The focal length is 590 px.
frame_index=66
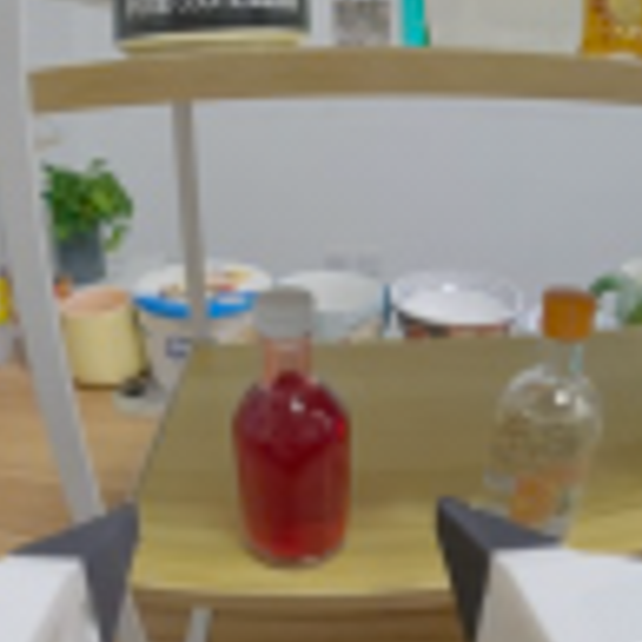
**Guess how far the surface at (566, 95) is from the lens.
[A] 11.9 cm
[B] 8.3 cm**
A

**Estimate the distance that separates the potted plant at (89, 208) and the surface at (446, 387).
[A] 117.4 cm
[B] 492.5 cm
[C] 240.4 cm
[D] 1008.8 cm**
A

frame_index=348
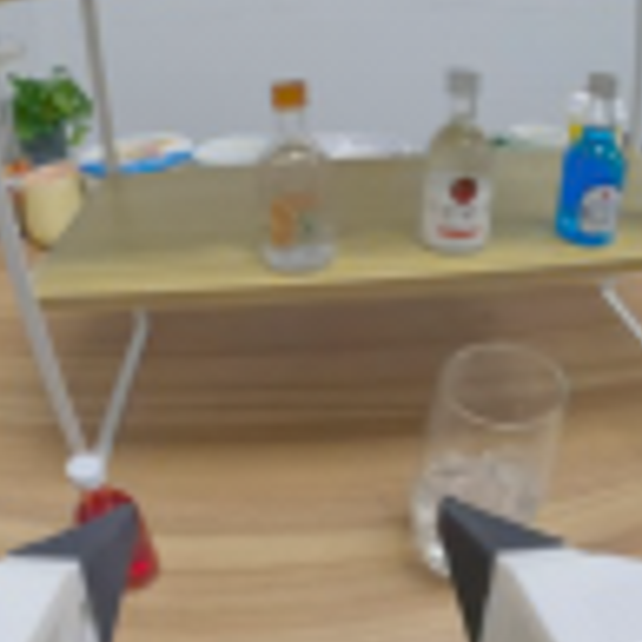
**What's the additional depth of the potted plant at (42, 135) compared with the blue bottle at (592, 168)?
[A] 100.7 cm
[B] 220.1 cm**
A

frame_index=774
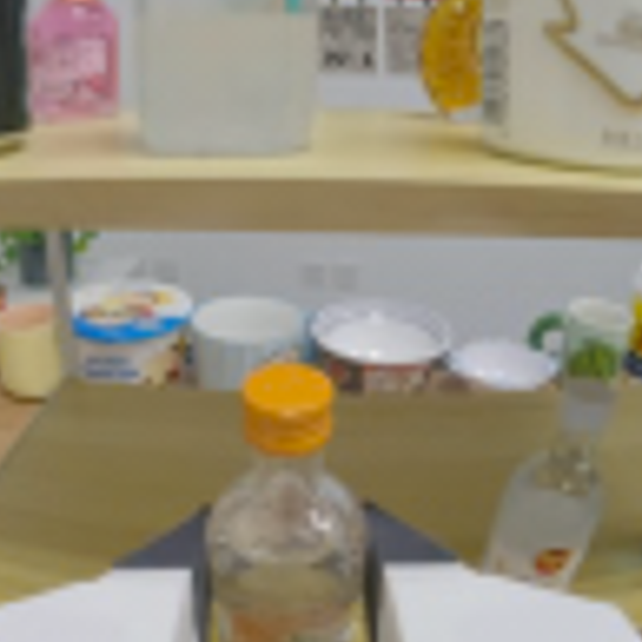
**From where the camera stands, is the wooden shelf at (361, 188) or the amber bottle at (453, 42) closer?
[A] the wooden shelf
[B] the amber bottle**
A

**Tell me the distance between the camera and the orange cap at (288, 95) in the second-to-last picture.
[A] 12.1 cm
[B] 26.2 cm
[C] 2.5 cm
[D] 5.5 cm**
B

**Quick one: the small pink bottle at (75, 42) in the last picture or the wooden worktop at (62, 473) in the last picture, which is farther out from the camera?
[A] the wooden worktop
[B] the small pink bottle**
A

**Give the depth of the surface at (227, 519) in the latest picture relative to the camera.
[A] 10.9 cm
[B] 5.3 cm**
A

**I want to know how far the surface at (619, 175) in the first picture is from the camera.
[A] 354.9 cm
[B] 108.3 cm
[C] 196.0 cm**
C

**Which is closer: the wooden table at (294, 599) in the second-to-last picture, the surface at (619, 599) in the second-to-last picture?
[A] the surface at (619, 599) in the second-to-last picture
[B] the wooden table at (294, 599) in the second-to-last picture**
A

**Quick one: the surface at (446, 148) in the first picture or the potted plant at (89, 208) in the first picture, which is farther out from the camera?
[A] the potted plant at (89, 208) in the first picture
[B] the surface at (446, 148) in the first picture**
B

